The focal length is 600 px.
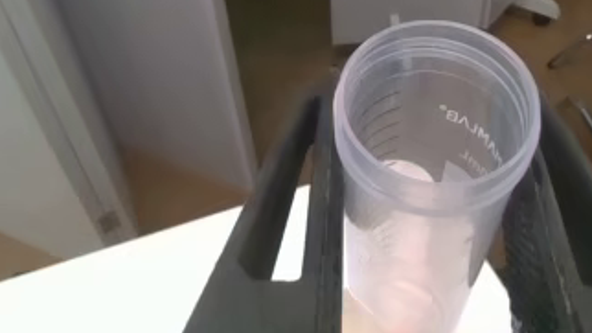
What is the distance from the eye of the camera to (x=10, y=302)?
1.150 feet

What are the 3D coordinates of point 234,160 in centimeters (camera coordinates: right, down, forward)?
(-12.0, -1.3, 124.4)

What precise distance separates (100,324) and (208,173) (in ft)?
3.237

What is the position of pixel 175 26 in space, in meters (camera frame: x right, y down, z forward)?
(-0.199, -0.237, 1.024)

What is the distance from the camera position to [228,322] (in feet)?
0.252

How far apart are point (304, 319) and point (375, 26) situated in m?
1.482

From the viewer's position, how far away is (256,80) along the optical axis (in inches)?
60.06

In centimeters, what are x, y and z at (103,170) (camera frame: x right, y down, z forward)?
(-30.8, 0.4, 102.0)

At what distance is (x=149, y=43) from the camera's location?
107.4 cm

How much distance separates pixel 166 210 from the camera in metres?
1.279

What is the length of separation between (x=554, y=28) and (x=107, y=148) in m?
1.176

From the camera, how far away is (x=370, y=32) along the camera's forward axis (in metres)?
1.505

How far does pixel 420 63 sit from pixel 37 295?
30.0cm

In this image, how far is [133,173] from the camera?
134.8cm

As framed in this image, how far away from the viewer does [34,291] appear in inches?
13.91

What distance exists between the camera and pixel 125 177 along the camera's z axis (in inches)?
51.81
